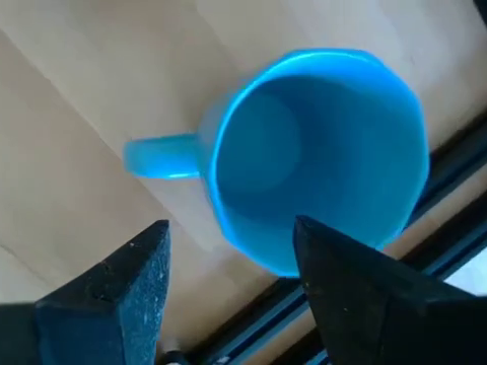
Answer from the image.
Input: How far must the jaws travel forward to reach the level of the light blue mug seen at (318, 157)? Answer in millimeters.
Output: Looks like 89 mm.
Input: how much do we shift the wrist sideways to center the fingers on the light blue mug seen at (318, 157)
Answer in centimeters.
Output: About 6.0 cm right.
